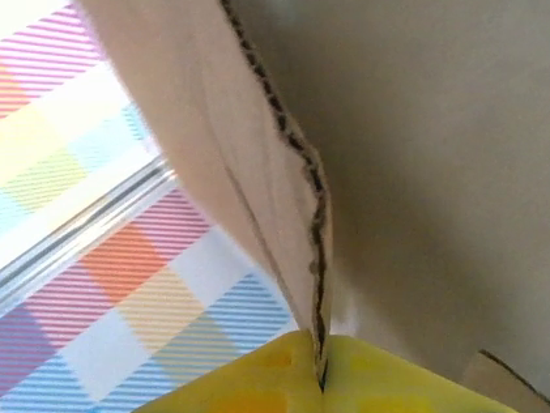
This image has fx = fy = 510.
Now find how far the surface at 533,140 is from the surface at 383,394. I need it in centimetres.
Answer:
7.9 centimeters
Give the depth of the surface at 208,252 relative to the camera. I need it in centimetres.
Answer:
75.2 centimeters
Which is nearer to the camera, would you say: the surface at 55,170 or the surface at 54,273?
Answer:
the surface at 55,170
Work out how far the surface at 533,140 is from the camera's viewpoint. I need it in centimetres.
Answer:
12.0 centimeters
